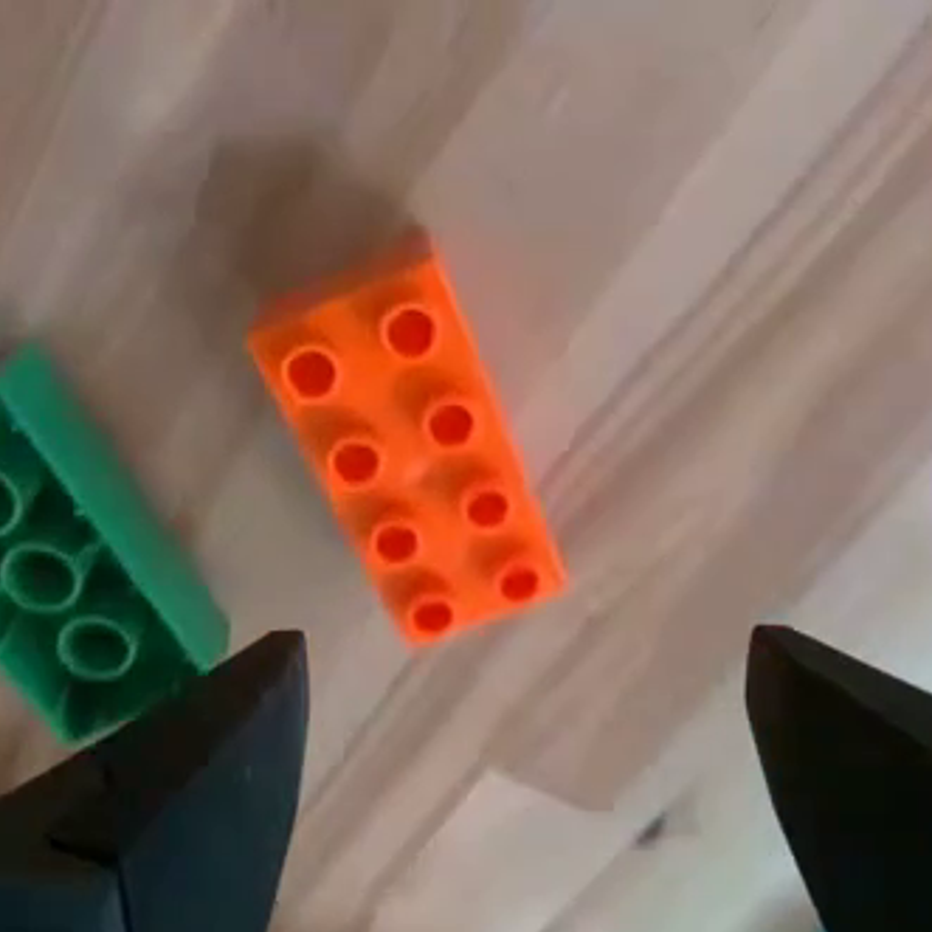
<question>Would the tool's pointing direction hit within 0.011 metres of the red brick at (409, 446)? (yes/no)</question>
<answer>No</answer>
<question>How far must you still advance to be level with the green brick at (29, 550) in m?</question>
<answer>0.043 metres</answer>
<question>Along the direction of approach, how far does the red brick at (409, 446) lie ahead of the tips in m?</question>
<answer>0.040 metres</answer>
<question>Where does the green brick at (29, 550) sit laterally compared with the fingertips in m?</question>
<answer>Left: 0.080 metres</answer>
